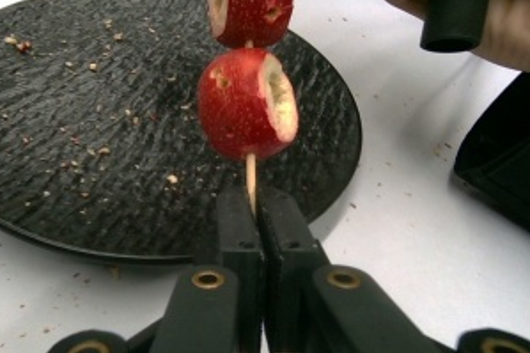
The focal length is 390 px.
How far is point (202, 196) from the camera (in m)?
0.16
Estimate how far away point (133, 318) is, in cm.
13.7
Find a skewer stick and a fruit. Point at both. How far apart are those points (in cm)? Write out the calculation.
Skewer stick: at (250, 174), depth ≈ 10.5 cm
Fruit: at (245, 94), depth ≈ 9.3 cm
Gap across the image ≈ 1.9 cm
Depth gap = 10.5 - 9.3 = 1.2 cm
Total distance = √(gap across the image² + depth gap²) = √(1.9² + 1.2²) = 2.2 cm
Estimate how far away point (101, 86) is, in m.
0.20
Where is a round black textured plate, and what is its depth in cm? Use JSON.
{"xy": [66, 148], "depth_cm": 17.0}
